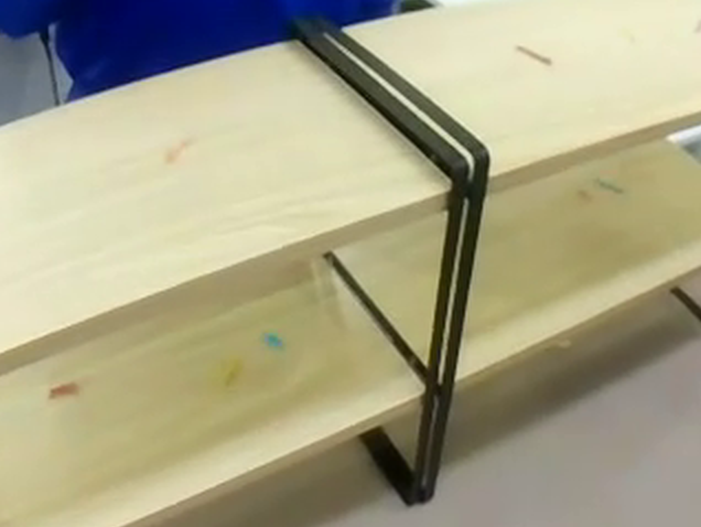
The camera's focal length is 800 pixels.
Q: The point at [400, 340] is how far from the camera?
A: about 0.590 m
Q: Checking: how far is the point at [69, 135] from the point at [439, 488]?
A: about 0.427 m
Q: How far back from the lens is the point at [536, 506]?
A: about 0.664 m
Q: Between the point at [69, 135] and the point at [402, 521], which is nearer the lens?
A: the point at [69, 135]
Q: Under 0.5 m from the camera, the point at [439, 488]? Return a boolean.
A: false
Q: If I'm looking through this camera, how far away is the point at [162, 214]?
A: about 0.411 m
Q: In three-dimensional space, how far apart are the point at [162, 214] and the point at [400, 340]?
A: about 0.239 m
Q: Find the depth of the point at [477, 488].
A: about 0.676 m
